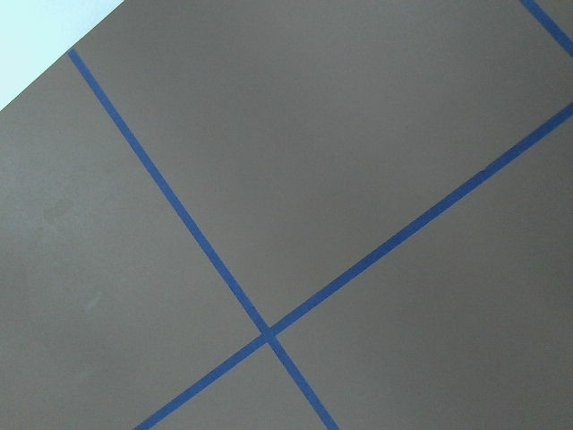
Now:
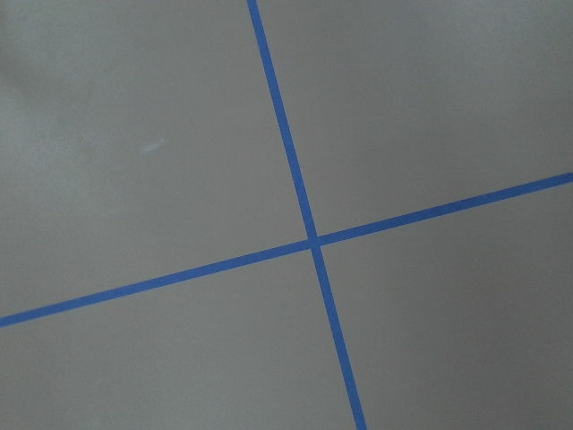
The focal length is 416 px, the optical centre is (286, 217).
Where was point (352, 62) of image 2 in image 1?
[236, 150]
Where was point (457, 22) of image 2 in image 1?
[317, 70]
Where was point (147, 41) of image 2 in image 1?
[52, 208]
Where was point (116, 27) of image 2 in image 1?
[22, 206]
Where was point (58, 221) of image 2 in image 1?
[40, 403]
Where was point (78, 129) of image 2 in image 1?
[25, 312]
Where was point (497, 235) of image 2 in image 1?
[440, 258]
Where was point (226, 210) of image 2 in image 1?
[178, 336]
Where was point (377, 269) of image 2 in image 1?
[338, 337]
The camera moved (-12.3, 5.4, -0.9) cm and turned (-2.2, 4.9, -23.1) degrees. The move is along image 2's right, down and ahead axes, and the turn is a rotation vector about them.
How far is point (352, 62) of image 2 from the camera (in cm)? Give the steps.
Same point in image 1: (236, 150)
Lens distortion: small
Without the rotation = (236, 150) rotated by (2.2, -4.9, 23.1) degrees = (234, 111)
Disparity in x = 234 - 352 = -118 px
Pixels from centre = 234 - 286 = -52 px
Depth = (focal length × move right - pixels from centre × move ahead) / disparity = (416 × (-12.3) - (-52) × (-0.9)) / (-118) = (-5116.8 - 46.8) / (-118) = -5163.6 / (-118) = 43.8 cm
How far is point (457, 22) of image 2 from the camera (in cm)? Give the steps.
Same point in image 1: (317, 70)
Lens distortion: small
Without the rotation = (317, 70) rotated by (2.2, -4.9, 23.1) degrees = (341, 71)
Disparity in x = 341 - 457 = -116 px
Pixels from centre = 341 - 286 = 55 px
Depth = (focal length × move right - pixels from centre × move ahead) / disparity = (416 × (-12.3) - 55 × (-0.9)) / (-116) = (-5116.8 - (-49.5)) / (-116) = -5067.3 / (-116) = 43.7 cm
